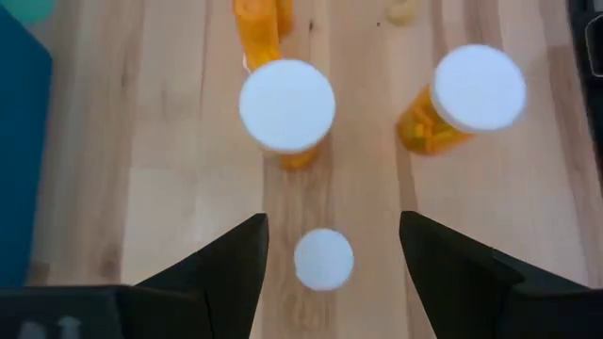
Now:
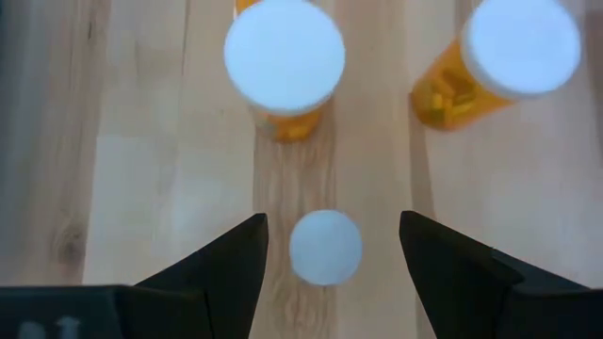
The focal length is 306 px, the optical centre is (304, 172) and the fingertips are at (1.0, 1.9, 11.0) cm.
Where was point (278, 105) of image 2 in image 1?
[282, 146]
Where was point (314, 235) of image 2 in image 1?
[314, 248]
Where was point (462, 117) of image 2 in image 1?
[441, 143]
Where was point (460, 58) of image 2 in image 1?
[430, 100]
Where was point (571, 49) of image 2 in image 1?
[518, 92]
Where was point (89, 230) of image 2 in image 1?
[124, 247]
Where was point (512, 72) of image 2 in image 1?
[472, 111]
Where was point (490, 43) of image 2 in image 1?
[453, 89]
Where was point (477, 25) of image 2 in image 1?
[442, 75]
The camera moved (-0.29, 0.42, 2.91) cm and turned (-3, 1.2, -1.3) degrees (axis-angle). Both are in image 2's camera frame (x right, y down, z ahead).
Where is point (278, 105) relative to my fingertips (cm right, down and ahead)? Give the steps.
In image 1: (282, 146)
Lens distortion: small
Without the rotation = (282, 146) rotated by (3, -1.2, 1.3) degrees = (276, 129)
Shift in y = 129 − 105 = 24 px
Pixels from centre = 129 − 172 = -43 px
Depth = (focal length × move down − pixels from centre × move ahead) ÷ shift = (306 × 0.42 − (-43) × 2.91) ÷ 24 = (128.52 − (-125.13)) ÷ 24 = 253.65 ÷ 24 = 10.6 cm
Right of the camera = (x − centre x) × depth ÷ focal length = (278 − 304) × 10.6 ÷ 306 = -0.9 cm
Down from the camera = (y − centre y) × depth ÷ focal length = (105 − 172) × 10.6 ÷ 306 = -2.3 cm
From the fingertips = (right, down, depth) − fingertips = (-0.9, -2.3, 10.6) − (1.0, 1.9, 11.0) = (-1.9, -4.2, -0.4) cm
Between the fingers? no
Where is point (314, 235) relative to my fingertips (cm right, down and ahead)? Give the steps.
In image 1: (314, 248)
Lens distortion: small
Without the rotation = (314, 248) rotated by (3, -1.2, 1.3) degrees = (306, 231)
Shift in x = 306 − 314 = -8 px, too small to triangulate
Estimated depth ≈ 12.6 cm
Right of the camera = (x − centre x) × depth ÷ focal length = (314 − 304) × 12.6 ÷ 306 = 0.4 cm
Down from the camera = (y − centre y) × depth ÷ focal length = (235 − 172) × 12.6 ÷ 306 = 2.6 cm
From the fingertips = (right, down, depth) − fingertips = (0.4, 2.6, 12.6) − (1.0, 1.9, 11.0) = (-0.6, 0.7, 1.6) cm
Between the fingers? maybe
